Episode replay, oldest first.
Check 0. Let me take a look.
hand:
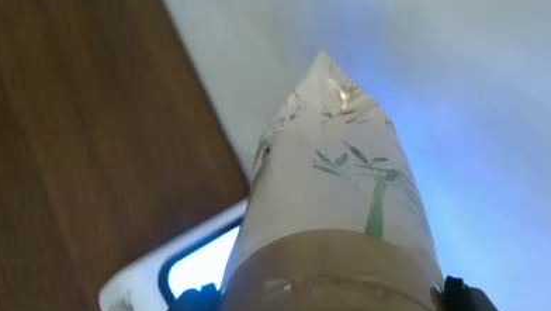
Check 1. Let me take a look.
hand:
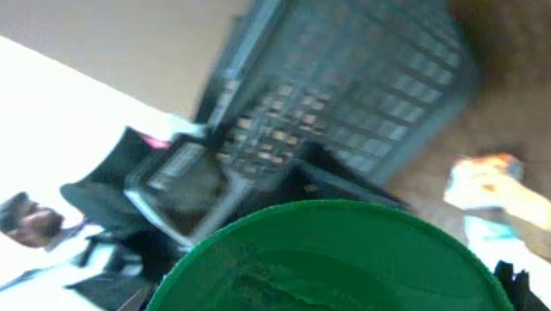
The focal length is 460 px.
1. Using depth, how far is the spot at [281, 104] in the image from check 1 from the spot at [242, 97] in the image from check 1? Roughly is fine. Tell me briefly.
roughly 2 inches
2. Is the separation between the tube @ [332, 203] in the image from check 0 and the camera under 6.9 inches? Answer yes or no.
yes
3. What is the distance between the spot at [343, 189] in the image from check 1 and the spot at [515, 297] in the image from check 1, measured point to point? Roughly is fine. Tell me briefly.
~8 inches
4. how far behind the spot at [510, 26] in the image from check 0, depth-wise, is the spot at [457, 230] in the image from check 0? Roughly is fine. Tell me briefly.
Something like 2 inches.
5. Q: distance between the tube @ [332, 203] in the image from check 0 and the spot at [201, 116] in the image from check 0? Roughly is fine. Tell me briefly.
Roughly 13 inches.
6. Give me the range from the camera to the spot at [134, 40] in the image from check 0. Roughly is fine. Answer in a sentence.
It's 17 inches away.
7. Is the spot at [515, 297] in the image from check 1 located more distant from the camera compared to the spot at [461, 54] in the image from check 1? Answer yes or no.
no
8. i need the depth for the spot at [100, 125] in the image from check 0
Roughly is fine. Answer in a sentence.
It's 15 inches away.
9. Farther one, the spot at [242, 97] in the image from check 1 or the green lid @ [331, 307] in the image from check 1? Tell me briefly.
The spot at [242, 97] in the image from check 1.
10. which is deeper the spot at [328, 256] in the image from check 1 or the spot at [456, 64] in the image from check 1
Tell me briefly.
Probably the spot at [456, 64] in the image from check 1.
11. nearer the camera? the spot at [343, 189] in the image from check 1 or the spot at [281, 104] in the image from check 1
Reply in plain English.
Going with the spot at [343, 189] in the image from check 1.
